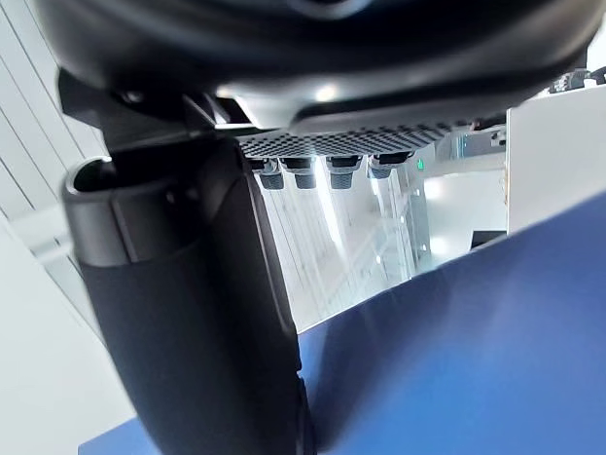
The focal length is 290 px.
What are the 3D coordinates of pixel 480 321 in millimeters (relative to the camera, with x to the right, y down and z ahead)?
(83, 44, 136)

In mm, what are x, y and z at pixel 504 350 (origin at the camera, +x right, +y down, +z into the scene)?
(92, 56, 132)

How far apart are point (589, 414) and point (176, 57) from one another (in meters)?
0.144

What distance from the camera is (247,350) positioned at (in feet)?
0.209

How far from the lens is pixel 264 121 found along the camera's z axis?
61 millimetres

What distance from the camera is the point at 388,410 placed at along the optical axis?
11.0 cm

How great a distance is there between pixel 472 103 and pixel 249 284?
0.187 ft

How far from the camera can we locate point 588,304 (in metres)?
0.129

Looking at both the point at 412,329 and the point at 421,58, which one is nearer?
the point at 421,58

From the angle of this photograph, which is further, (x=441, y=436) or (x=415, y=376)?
(x=415, y=376)

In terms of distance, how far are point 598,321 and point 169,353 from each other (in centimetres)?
15.4

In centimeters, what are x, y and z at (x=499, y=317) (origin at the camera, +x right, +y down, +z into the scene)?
(9.4, 4.3, 13.9)

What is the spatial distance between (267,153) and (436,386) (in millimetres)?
122

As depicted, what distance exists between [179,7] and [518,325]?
172 mm

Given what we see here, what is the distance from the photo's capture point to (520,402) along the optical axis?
0.124m

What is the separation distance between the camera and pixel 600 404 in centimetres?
8.8

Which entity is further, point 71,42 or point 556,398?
point 556,398

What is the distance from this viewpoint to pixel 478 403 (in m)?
0.130

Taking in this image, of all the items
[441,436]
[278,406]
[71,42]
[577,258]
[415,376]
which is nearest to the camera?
[71,42]

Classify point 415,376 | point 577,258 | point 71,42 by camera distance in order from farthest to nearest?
point 577,258 → point 415,376 → point 71,42

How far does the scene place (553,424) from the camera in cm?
9.0

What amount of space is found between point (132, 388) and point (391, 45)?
0.077 meters

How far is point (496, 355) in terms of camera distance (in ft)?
0.430
